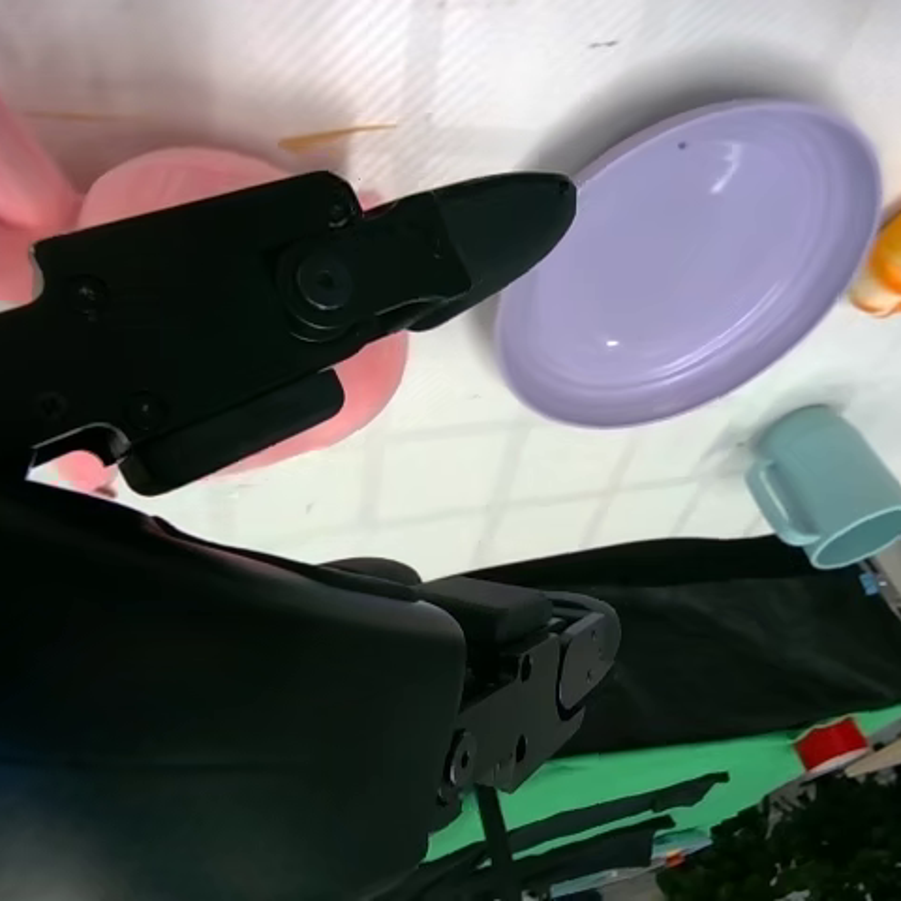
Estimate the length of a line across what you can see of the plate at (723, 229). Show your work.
Real span ≈ 19.3 cm
Edge pixels: (514, 389), (858, 131)
Span in the image = √((858 - 514)² + (389 - 131)²) = 430 px
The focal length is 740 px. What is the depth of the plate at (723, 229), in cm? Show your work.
Depth = focal length · real span / span in the image = 740 · 19.3 / 430 = 33.2 cm
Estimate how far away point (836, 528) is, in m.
0.48
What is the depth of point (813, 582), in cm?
108.6
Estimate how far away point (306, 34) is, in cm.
24.3
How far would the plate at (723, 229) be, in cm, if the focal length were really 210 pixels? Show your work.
Depth = focal length · real span / span in the image = 210 · 19.3 / 430 = 9.4 cm
